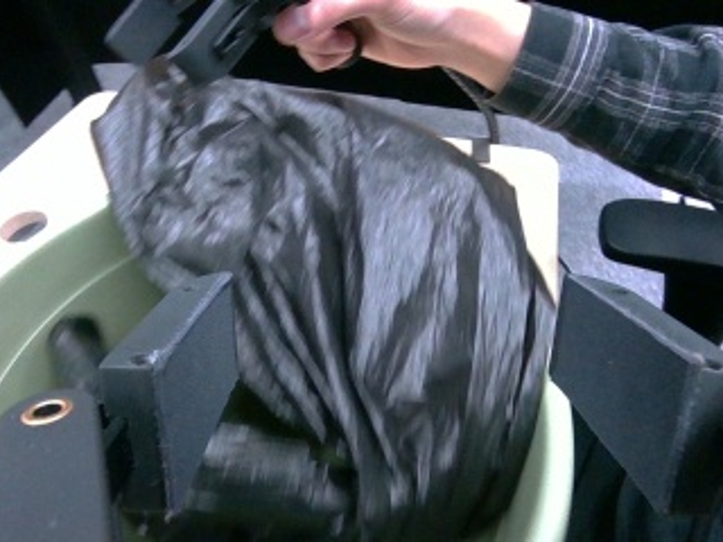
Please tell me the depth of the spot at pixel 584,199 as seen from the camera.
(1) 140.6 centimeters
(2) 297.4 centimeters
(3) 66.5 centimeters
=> (1)
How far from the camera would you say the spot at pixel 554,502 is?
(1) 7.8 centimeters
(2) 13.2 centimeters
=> (2)
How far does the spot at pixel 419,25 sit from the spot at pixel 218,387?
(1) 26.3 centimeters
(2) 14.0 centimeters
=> (1)
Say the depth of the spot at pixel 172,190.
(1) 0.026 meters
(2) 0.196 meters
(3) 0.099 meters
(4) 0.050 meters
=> (2)
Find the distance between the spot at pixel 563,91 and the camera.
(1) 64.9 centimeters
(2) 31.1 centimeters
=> (2)
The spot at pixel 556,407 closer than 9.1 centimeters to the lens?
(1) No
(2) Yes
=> (1)
